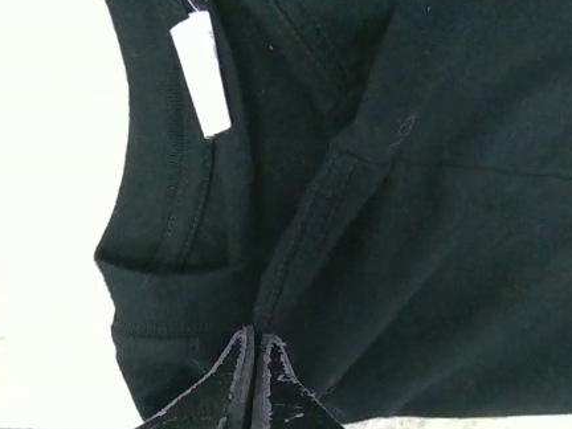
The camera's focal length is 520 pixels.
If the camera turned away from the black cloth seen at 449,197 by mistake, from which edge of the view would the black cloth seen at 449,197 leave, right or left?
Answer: right
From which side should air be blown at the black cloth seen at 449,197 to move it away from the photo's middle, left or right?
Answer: left
